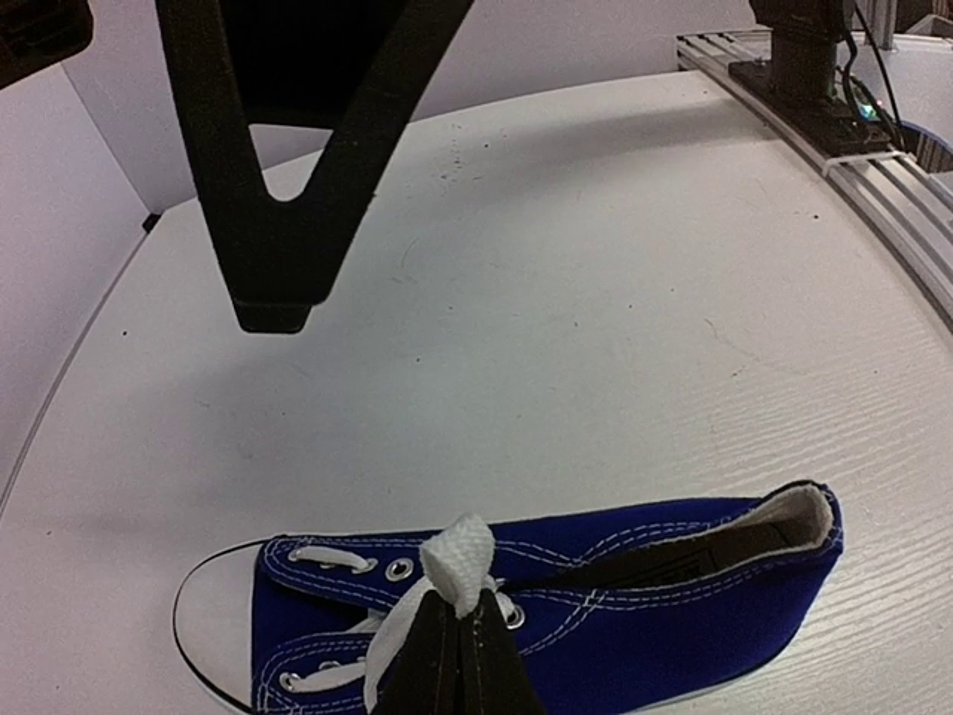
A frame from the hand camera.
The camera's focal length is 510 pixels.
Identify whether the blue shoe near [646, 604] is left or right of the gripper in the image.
Hmm, right.
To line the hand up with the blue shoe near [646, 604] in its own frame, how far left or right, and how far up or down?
The gripper should go 5.5cm to the right and 4.0cm down.
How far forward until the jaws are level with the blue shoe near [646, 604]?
2.5cm ahead.
